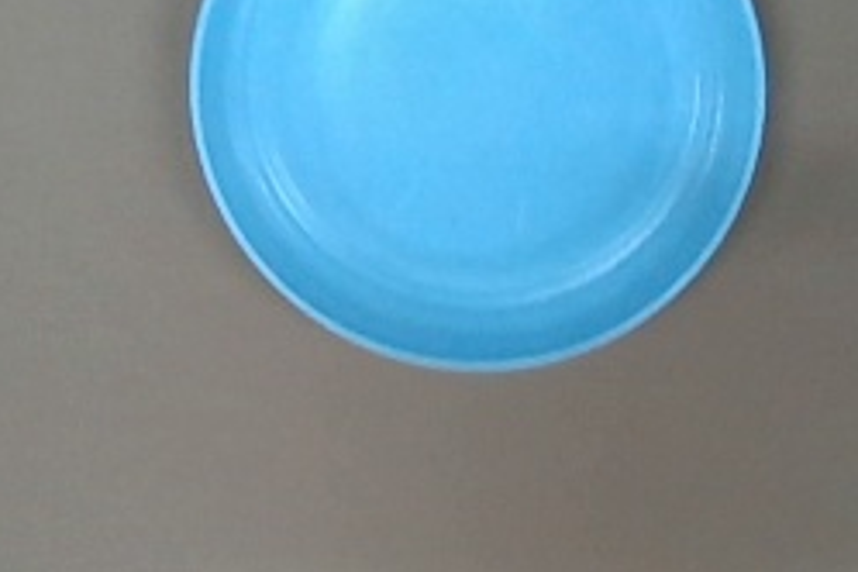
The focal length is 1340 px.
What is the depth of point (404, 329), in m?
0.504
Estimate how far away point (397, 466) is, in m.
0.545
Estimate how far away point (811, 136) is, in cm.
49.1
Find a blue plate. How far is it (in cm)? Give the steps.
Position in the image: (480, 94)
Edge pixels: (191, 87), (766, 87)
Span in pixels = 766 - 191 = 575 px
Physical span ~ 19.9 cm
Distance from the camera = focal length * physical span / span in pixels = 1340 * 19.9 / 575 = 46.4 cm
